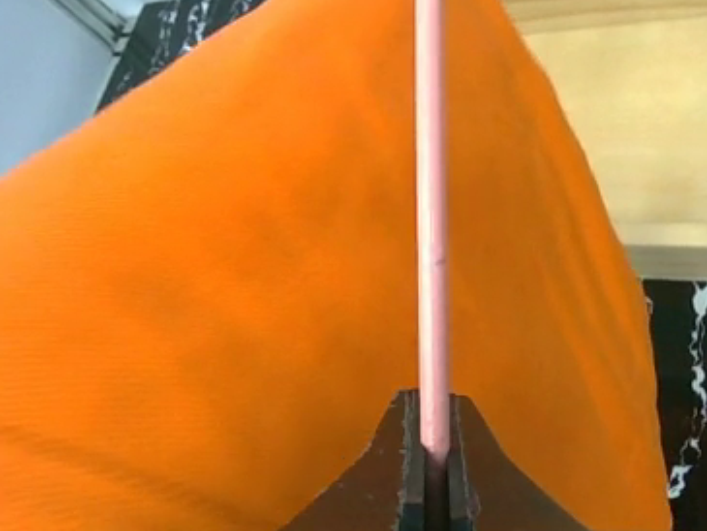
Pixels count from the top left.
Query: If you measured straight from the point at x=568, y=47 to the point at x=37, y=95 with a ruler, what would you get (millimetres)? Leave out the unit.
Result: 661
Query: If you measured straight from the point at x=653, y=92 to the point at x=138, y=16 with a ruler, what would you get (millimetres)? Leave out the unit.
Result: 678
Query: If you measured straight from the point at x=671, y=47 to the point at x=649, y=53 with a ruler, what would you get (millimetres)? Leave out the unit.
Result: 16
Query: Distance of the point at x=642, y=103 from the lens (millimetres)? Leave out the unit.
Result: 559
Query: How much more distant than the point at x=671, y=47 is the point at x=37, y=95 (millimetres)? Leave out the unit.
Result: 410
